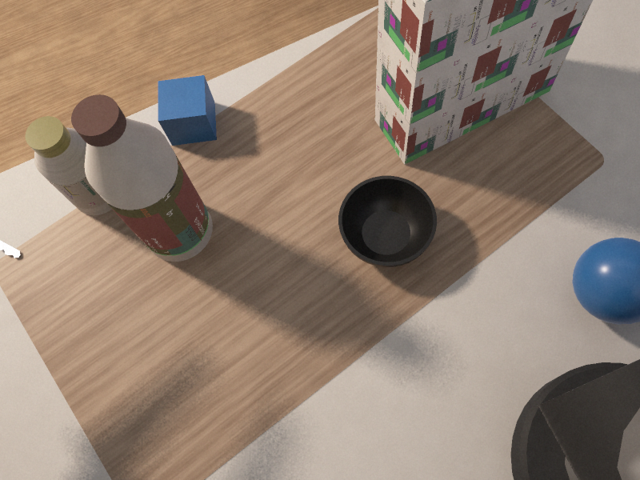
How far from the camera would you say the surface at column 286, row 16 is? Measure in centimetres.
about 154 centimeters

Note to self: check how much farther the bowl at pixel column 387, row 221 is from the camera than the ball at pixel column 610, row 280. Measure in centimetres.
about 9 centimeters

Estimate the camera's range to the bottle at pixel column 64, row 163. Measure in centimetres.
about 48 centimeters

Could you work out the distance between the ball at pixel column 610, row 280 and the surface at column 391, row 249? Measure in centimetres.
about 17 centimeters

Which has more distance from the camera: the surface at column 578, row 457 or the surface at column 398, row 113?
the surface at column 398, row 113

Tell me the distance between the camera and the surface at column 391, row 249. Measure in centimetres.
about 52 centimeters

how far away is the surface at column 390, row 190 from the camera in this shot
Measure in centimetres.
about 53 centimeters

